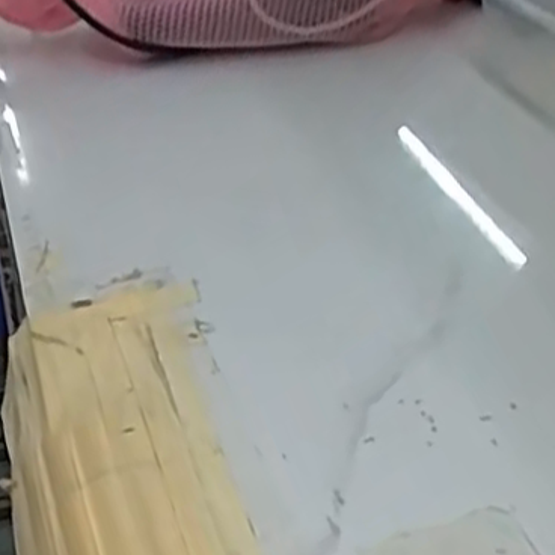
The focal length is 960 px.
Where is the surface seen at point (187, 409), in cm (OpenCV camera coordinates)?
(-3.4, 5.0, 36.2)

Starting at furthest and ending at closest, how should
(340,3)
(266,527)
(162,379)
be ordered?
(340,3) > (162,379) > (266,527)

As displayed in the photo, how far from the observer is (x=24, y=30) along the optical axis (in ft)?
2.02

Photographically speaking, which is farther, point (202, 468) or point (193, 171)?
point (193, 171)

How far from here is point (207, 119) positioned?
2.069 feet

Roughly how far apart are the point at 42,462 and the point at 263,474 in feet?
0.26

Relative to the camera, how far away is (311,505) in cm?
32.8

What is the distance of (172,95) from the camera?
0.62 meters

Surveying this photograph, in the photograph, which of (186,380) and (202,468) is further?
(186,380)

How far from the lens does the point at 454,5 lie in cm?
68.6

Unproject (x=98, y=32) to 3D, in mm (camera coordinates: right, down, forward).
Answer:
(-109, -149, 584)

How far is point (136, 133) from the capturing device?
2.084 feet

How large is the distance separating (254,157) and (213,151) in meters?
0.03

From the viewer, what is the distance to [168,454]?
34.0 cm

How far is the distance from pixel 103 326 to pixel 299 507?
5.03 inches

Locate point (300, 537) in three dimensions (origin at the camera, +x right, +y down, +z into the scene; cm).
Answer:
(0.8, 8.7, 31.8)

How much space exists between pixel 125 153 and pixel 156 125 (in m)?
0.03

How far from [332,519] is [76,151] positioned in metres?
0.38

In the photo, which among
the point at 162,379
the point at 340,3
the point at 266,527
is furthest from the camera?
the point at 340,3

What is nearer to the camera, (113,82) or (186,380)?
(186,380)

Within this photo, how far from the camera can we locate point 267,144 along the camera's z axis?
64.1 centimetres

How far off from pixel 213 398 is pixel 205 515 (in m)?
0.06

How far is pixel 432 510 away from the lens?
32.7cm
